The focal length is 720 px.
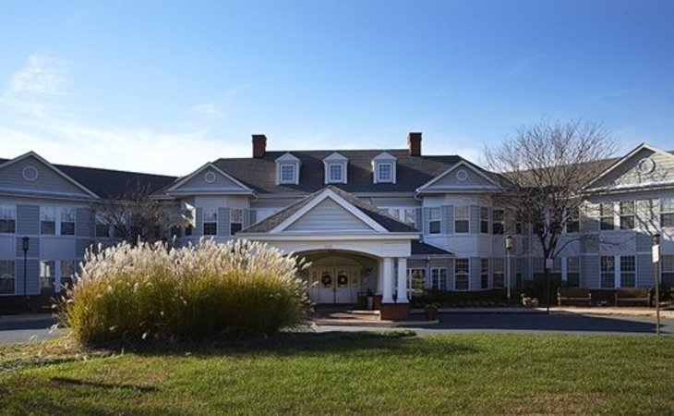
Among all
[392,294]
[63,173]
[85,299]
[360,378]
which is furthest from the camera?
[63,173]

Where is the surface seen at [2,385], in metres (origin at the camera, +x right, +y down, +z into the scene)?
(-4.47, 2.37, 9.59)

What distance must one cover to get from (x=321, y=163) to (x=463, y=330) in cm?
2221

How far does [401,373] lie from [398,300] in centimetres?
1731

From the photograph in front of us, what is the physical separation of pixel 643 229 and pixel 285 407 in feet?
106

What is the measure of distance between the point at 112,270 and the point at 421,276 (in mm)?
26336

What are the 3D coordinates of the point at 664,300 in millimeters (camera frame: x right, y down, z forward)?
(15631, 4431, 34312)

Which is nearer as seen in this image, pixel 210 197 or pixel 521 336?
pixel 521 336

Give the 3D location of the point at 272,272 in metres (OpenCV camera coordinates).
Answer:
(-1.41, 1.41, 15.77)

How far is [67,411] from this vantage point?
26.7 feet

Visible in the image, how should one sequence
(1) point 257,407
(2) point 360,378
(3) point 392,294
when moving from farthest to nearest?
1. (3) point 392,294
2. (2) point 360,378
3. (1) point 257,407

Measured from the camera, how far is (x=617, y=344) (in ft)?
45.8

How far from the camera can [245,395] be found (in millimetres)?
9203

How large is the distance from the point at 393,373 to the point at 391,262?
17.3 metres

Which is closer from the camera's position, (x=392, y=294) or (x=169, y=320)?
(x=169, y=320)

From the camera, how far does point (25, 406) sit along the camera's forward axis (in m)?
8.36

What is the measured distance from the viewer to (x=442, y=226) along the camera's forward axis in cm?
3928

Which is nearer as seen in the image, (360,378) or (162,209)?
(360,378)

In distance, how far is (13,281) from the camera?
36531 millimetres

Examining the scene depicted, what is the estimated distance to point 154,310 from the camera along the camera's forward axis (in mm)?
14703

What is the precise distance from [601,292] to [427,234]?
31.6 feet

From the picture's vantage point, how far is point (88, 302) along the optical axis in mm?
14438

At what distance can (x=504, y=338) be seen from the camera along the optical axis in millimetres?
15227
